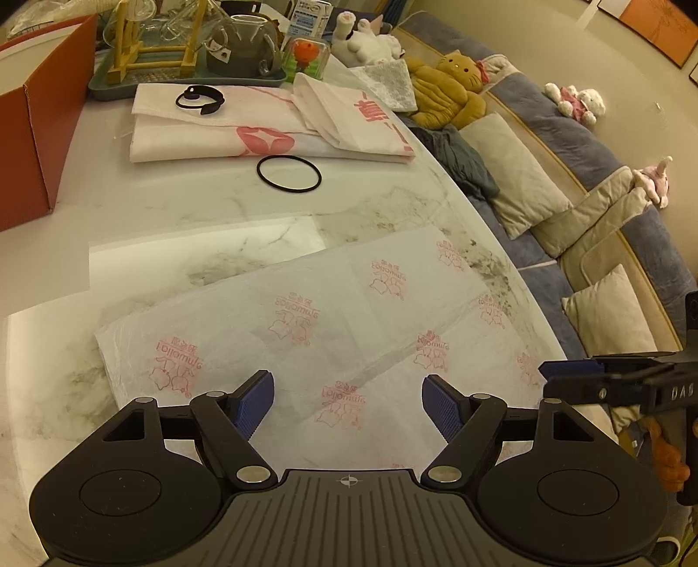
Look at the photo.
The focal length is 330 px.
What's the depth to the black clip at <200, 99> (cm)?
approx. 25.1 cm

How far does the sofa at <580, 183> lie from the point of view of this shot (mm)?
approx. 906 mm

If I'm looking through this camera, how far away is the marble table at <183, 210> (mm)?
approx. 200 mm

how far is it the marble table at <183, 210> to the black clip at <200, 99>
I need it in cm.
approx. 14.7 cm

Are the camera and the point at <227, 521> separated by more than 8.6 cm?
no

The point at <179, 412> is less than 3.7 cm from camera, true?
no

